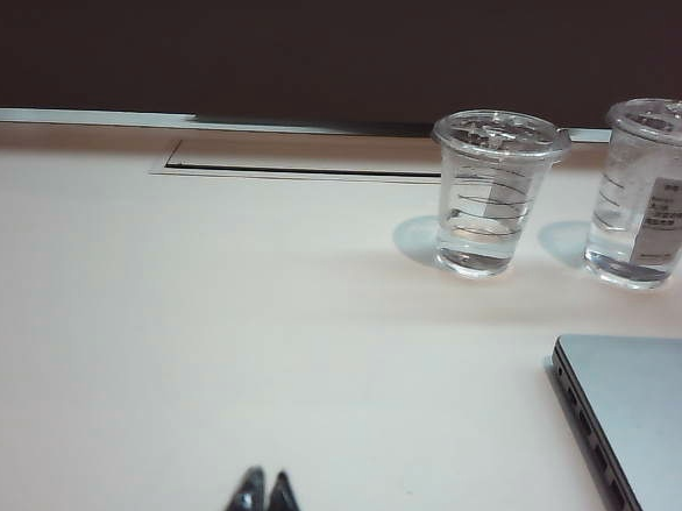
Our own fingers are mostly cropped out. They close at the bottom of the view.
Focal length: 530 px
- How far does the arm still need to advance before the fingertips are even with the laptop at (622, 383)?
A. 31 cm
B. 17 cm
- B.
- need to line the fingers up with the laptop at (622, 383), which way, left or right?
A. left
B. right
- B.
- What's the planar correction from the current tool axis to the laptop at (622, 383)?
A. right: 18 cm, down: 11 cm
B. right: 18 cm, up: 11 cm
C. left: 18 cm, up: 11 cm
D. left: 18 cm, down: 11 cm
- A.
